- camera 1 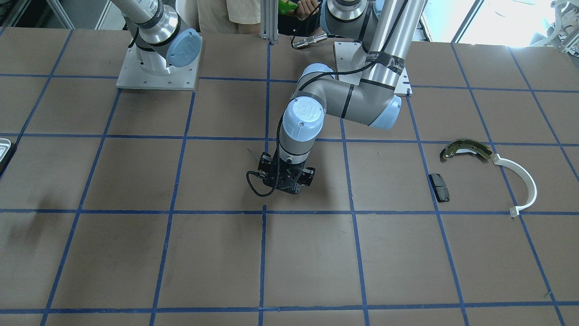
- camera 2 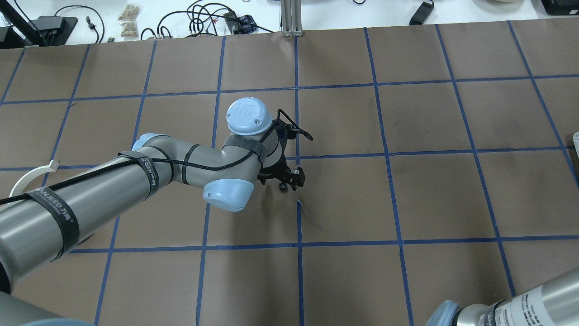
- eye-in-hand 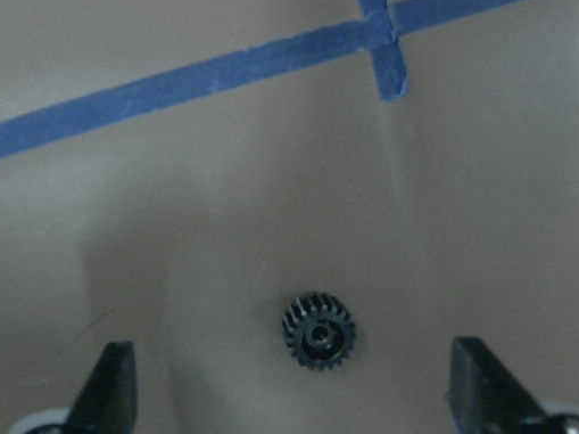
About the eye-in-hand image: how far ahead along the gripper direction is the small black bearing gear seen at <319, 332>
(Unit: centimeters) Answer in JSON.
{"value_cm": 0.8}
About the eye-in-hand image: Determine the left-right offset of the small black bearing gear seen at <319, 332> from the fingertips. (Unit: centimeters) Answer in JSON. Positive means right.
{"right_cm": 1.0}
